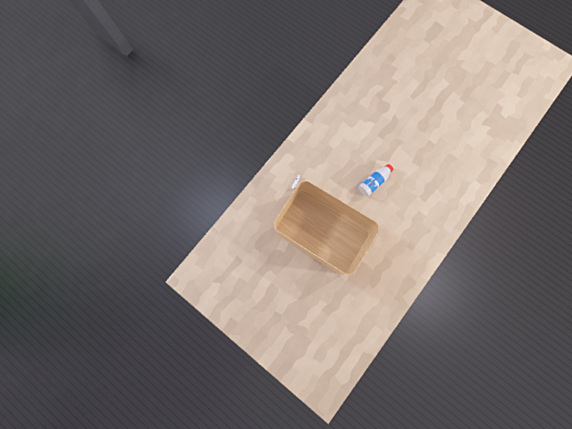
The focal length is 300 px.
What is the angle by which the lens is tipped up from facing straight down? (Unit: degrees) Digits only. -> 10
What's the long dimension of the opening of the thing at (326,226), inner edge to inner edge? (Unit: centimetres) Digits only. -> 28.2
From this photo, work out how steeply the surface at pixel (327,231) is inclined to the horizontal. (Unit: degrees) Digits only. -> 0
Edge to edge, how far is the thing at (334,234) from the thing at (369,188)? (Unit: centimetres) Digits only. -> 9.1
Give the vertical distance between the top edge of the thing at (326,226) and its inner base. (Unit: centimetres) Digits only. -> 12.1
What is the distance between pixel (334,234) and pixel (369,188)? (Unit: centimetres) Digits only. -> 19.6
